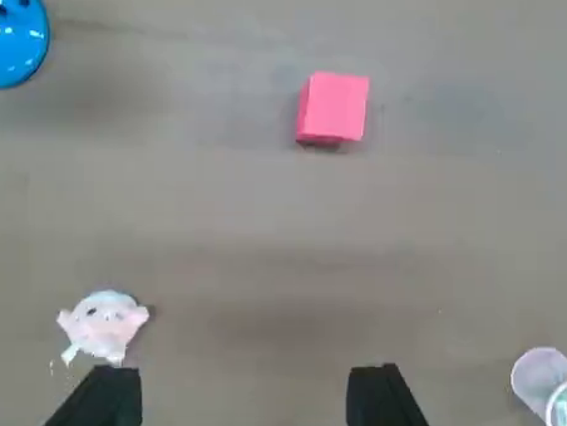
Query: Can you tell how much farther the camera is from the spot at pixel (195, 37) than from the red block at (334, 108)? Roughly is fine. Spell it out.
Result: Eleven centimetres
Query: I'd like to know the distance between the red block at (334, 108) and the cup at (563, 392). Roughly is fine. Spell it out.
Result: Forty-three centimetres
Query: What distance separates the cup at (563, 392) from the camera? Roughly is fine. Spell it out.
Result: Fifty-seven centimetres
